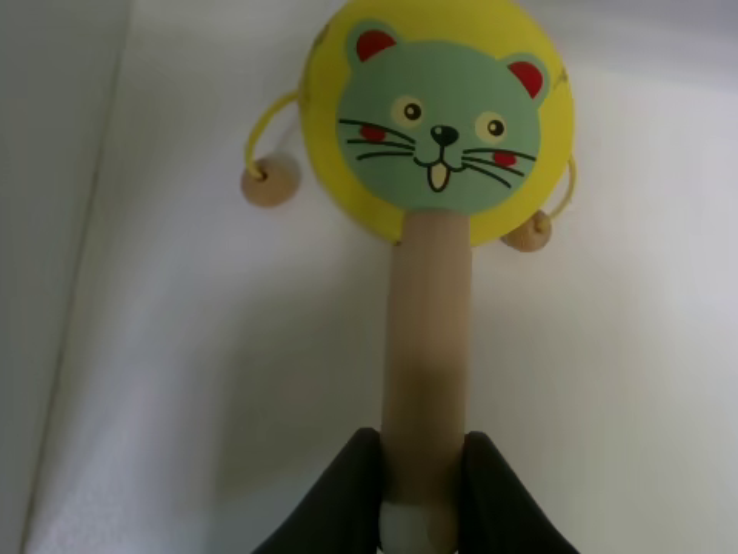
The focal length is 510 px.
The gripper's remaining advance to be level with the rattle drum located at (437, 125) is 2.4 cm.
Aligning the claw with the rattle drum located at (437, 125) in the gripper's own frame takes 0.3 cm right and 5.5 cm up.
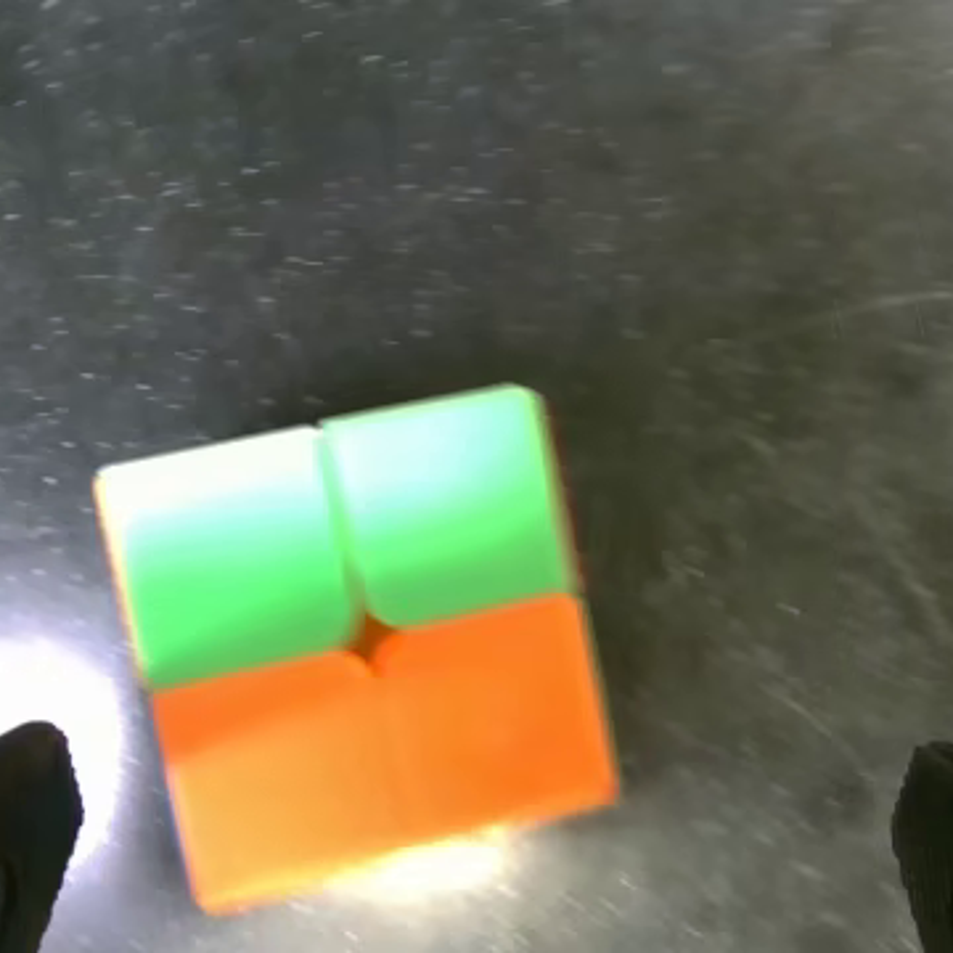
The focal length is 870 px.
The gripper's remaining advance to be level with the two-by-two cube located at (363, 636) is 0.5 cm.
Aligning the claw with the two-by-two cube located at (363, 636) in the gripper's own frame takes 1.4 cm left and 1.2 cm up.
